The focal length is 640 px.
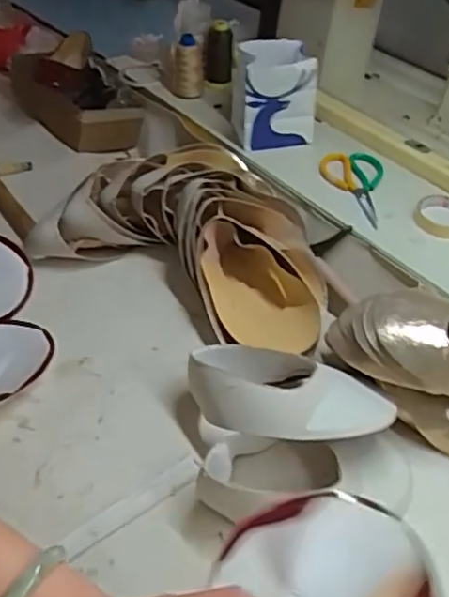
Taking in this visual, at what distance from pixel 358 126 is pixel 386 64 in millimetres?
349

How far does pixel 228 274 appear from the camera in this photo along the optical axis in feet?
3.25

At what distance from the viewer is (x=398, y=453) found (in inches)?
29.54

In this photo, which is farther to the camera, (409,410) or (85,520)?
(409,410)

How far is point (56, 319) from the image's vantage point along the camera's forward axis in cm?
91.7

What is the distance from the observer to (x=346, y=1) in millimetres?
1196

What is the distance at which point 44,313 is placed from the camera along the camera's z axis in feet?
3.07

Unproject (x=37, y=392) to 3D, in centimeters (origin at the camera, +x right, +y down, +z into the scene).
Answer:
(-22.8, 11.4, 81.6)

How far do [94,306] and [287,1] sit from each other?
756 millimetres

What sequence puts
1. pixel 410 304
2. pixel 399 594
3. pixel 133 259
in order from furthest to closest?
pixel 133 259 → pixel 410 304 → pixel 399 594

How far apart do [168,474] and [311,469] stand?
0.16m

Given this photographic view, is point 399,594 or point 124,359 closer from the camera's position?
point 399,594

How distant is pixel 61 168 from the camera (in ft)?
4.00

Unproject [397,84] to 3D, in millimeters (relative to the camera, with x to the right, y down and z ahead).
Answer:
(381, -472, 1362)

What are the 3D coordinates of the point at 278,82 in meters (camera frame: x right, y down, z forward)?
(0.088, -0.354, 1.025)

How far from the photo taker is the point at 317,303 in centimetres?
88.2

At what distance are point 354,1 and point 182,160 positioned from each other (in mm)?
516

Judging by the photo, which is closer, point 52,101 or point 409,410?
point 409,410

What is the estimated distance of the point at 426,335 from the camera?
2.433 ft

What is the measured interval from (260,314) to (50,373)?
28.5 cm

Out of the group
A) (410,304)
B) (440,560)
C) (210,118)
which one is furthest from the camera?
(210,118)

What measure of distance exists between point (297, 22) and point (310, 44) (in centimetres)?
5.2

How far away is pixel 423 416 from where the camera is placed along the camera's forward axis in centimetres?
76.6
